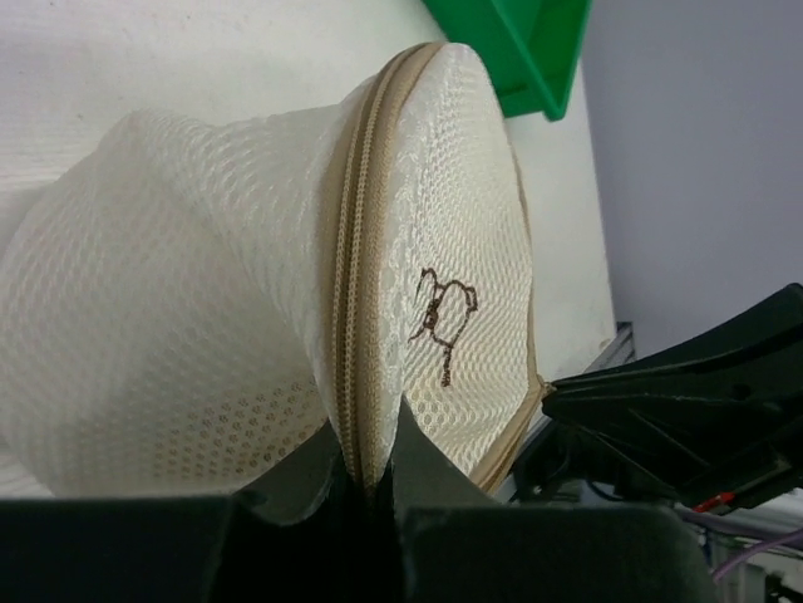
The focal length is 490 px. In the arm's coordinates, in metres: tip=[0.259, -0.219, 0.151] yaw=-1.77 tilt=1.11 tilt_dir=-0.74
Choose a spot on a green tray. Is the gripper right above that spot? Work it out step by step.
Green tray: at (536, 81)
Spot straight below the gripper: (184, 360)
Error right in the image ~ 0.274 m
Error up in the image ~ 0.229 m
Image right, in the arm's axes = (cos(yaw), sin(yaw)) = (cos(-1.77), sin(-1.77)) = (-0.198, -0.980)
Image up, in the arm's axes = (-sin(yaw), cos(yaw)) = (0.980, -0.198)
Move = error right * image right + error up * image up = 0.274 * (-0.198, -0.980) + 0.229 * (0.980, -0.198) = (0.170, -0.314) m
New position = tip + move = (0.259, -0.219) + (0.170, -0.314) = (0.429, -0.533) m
Length of the move = sqrt(0.170**2 + (-0.314)**2) = 0.357 m
Lined up (within 0.02 m)? 0.357 >= 0.02, so no
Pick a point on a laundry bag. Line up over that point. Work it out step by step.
Laundry bag: at (221, 289)
Spot straight below the gripper: (184, 360)
Error right in the image ~ -0.041 m, after correcting for the viewing angle (in raw pixels, the point is right of the landing spot)
Error up in the image ~ 0.028 m
Image right, in the arm's axes = (cos(yaw), sin(yaw)) = (cos(-1.77), sin(-1.77)) = (-0.198, -0.980)
Image up, in the arm's axes = (-sin(yaw), cos(yaw)) = (0.980, -0.198)
Move = error right * image right + error up * image up = -0.041 * (-0.198, -0.980) + 0.028 * (0.980, -0.198) = (0.036, 0.035) m
New position = tip + move = (0.259, -0.219) + (0.036, 0.035) = (0.295, -0.184) m
Length of the move = sqrt(0.036**2 + 0.035**2) = 0.050 m
Lined up before the move (within 0.02 m)? 0.050 >= 0.02, so no
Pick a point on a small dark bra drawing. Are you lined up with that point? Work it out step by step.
Small dark bra drawing: at (447, 339)
Spot straight below the gripper: (184, 360)
Error right in the image ~ 0.023 m
Error up in the image ~ 0.014 m
Image right, in the arm's axes = (cos(yaw), sin(yaw)) = (cos(-1.77), sin(-1.77)) = (-0.198, -0.980)
Image up, in the arm's axes = (-sin(yaw), cos(yaw)) = (0.980, -0.198)
Move = error right * image right + error up * image up = 0.023 * (-0.198, -0.980) + 0.014 * (0.980, -0.198) = (0.009, -0.025) m
New position = tip + move = (0.259, -0.219) + (0.009, -0.025) = (0.268, -0.244) m
Length of the move = sqrt(0.009**2 + (-0.025)**2) = 0.027 m
Lined up (within 0.02 m)? 0.027 >= 0.02, so no
